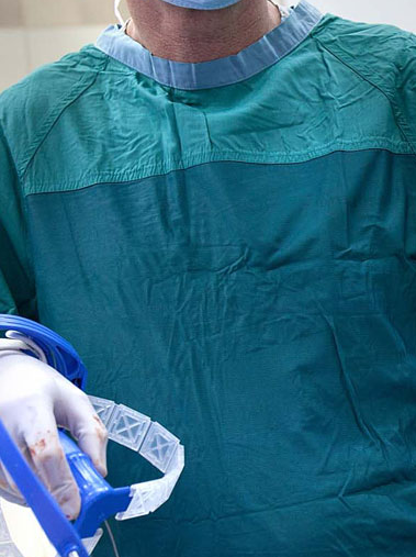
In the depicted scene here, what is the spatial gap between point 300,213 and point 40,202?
28 cm

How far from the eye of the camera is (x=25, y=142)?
120 centimetres

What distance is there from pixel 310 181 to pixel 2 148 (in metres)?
0.34

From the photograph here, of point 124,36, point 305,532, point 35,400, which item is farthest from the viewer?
point 124,36

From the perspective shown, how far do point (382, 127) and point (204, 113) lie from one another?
0.64 feet

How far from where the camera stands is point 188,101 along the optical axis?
4.06 feet

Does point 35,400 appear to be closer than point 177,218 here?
Yes

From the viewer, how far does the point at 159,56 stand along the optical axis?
127cm

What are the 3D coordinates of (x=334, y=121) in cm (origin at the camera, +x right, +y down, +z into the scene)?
(14, -17, 119)

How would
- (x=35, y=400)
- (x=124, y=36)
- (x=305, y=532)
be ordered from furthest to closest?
(x=124, y=36), (x=305, y=532), (x=35, y=400)

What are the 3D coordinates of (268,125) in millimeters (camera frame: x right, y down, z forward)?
(66, -167, 1197)

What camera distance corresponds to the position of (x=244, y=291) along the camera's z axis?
3.68 feet

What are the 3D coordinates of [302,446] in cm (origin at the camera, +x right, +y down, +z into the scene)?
(9, 16, 108)

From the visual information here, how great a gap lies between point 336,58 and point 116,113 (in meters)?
0.26

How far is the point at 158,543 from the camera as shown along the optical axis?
1085 millimetres

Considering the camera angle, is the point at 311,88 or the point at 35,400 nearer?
the point at 35,400

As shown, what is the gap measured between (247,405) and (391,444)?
14 cm

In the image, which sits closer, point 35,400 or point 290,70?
point 35,400

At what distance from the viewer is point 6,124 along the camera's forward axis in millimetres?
1212

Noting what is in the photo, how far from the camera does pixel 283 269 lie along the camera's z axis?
1.13 meters

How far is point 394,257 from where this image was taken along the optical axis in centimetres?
115

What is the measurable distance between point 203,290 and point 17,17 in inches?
79.6

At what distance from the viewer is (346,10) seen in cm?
296
